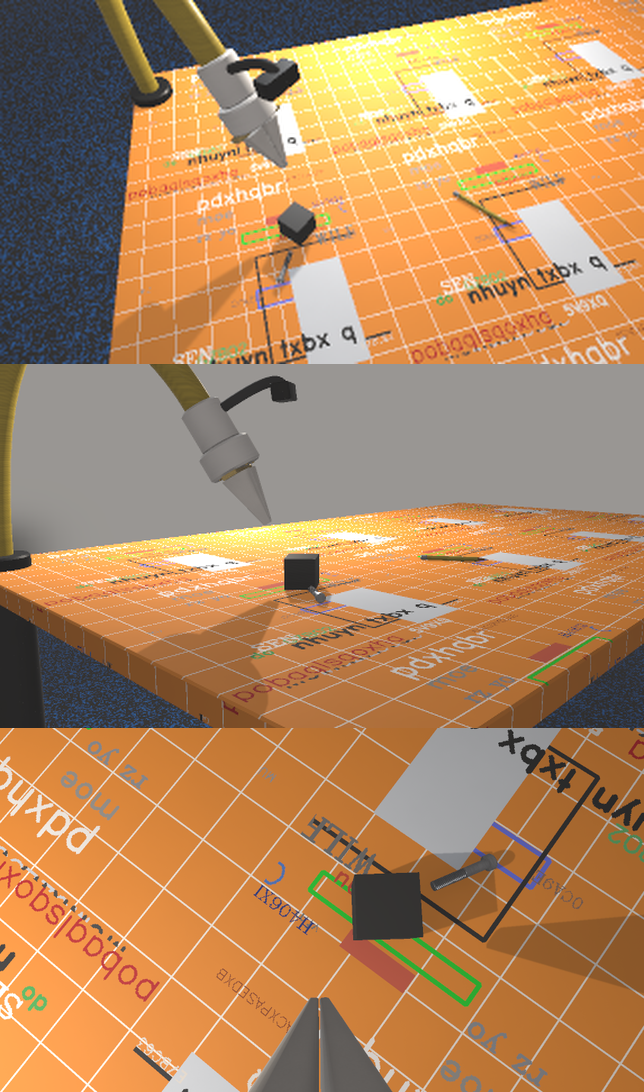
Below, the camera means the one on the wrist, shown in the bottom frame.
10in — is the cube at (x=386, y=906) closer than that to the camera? yes
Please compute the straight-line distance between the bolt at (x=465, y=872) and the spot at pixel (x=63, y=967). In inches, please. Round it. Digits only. 12
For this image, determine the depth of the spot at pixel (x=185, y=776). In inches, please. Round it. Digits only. 10
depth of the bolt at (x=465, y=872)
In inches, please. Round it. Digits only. 9
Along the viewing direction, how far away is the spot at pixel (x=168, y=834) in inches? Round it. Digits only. 10
